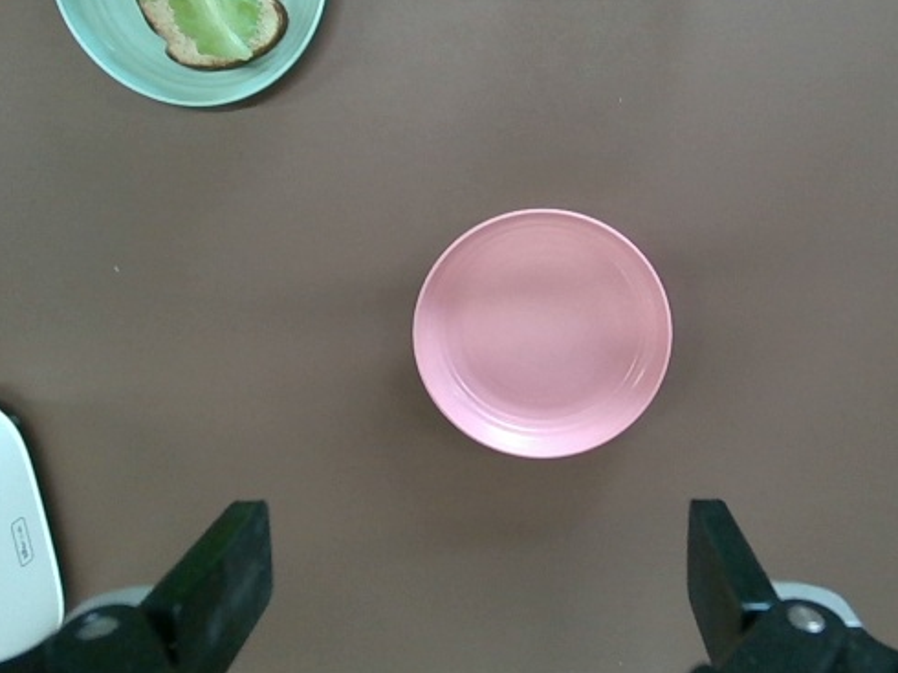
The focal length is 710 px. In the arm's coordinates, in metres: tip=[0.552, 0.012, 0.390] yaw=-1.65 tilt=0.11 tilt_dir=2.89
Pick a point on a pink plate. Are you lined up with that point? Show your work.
Pink plate: at (543, 314)
Spot straight below the gripper: (522, 229)
Error right in the image ~ 0.016 m
Error up in the image ~ -0.070 m
Image right, in the arm's axes = (cos(yaw), sin(yaw)) = (cos(-1.65), sin(-1.65)) = (-0.079, -0.997)
Image up, in the arm's axes = (-sin(yaw), cos(yaw)) = (0.997, -0.079)
Move = error right * image right + error up * image up = 0.016 * (-0.079, -0.997) + (-0.070) * (0.997, -0.079) = (-0.071, -0.010) m
Target = tip + move = (0.552, 0.012) + (-0.071, -0.010) = (0.481, 0.002) m
Length of the move = sqrt((-0.071)**2 + (-0.010)**2) = 0.072 m
Lined up (within 0.02 m)? 0.072 >= 0.02, so no
